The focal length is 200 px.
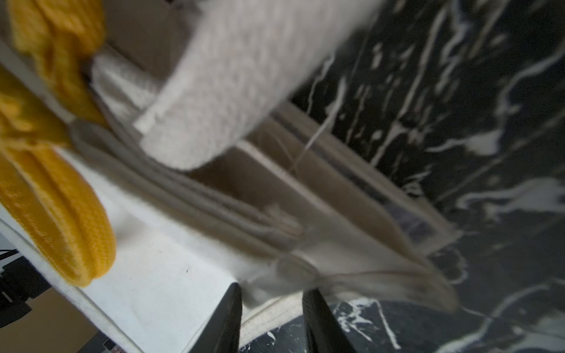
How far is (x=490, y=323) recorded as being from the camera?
0.070 meters

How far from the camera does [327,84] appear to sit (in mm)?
60

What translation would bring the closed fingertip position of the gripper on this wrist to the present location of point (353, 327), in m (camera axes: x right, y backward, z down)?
(0.040, -0.005, 0.020)

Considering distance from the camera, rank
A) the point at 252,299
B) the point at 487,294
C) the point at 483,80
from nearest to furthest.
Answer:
the point at 483,80 < the point at 487,294 < the point at 252,299

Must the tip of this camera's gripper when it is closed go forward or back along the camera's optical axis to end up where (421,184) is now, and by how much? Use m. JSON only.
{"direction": "back", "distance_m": 0.035}

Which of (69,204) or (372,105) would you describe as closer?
(372,105)

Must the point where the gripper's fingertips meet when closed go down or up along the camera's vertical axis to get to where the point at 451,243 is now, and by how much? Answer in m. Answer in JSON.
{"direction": "up", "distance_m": 0.031}

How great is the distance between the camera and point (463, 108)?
0.163 ft

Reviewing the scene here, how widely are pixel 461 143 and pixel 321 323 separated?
66 mm

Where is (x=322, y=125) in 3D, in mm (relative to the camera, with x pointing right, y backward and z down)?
(16, -64, -16)

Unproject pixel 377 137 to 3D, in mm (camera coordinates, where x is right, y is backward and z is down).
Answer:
(31, -60, -12)

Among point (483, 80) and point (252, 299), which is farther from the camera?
point (252, 299)

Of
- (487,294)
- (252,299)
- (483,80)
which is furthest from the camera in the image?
(252,299)

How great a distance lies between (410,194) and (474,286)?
38 millimetres

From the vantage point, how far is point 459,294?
0.070 m

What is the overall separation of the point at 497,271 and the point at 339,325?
0.052m

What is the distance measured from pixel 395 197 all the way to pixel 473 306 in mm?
48

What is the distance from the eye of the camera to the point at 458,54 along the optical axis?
46 millimetres

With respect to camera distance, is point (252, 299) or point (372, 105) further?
point (252, 299)

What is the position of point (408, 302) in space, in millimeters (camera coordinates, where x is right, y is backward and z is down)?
(54, -80, 47)

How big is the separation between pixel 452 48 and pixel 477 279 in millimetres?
68

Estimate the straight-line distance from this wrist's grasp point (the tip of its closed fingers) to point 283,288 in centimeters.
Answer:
1.3

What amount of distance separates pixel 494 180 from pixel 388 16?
0.049m

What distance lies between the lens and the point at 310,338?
0.075 meters

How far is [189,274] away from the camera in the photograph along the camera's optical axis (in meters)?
0.121

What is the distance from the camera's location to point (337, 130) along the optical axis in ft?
0.209

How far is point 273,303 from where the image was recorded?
104 mm
